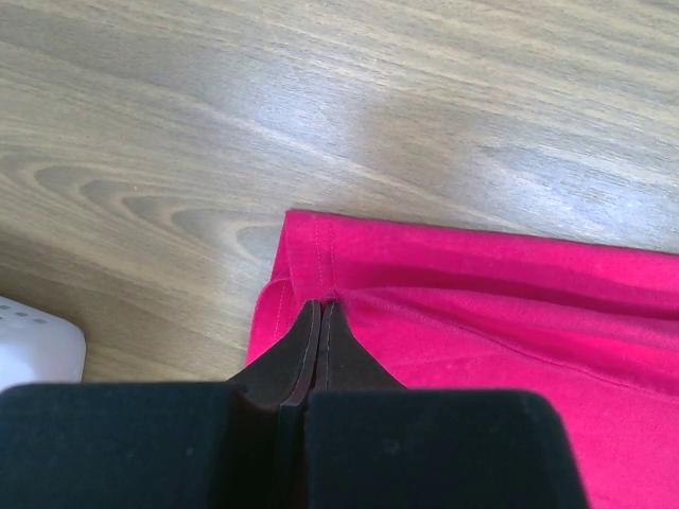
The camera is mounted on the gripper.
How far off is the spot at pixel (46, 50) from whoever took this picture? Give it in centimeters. about 20.1 centimeters
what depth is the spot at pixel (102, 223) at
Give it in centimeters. about 22.3 centimeters
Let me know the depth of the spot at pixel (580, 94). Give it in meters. about 0.184 meters
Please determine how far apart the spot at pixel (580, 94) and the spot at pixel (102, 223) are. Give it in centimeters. about 24.5 centimeters
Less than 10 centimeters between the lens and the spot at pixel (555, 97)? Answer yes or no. no
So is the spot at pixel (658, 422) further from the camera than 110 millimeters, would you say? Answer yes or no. yes
